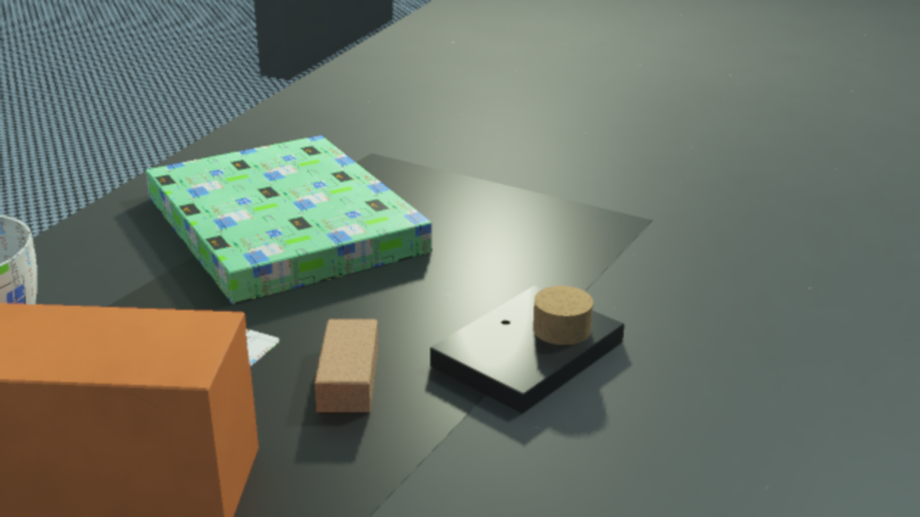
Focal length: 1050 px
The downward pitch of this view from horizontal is 28°.
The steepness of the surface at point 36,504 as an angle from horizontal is 90°.
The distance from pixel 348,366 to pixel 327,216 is 6.4 inches.
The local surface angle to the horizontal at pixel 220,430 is 90°.
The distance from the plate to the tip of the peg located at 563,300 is 0.7 inches.
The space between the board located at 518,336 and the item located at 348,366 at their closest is 1.1 inches.
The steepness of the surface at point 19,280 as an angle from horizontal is 86°.
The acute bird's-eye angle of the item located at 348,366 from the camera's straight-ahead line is 0°.
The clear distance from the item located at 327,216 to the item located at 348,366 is 2.7 inches.
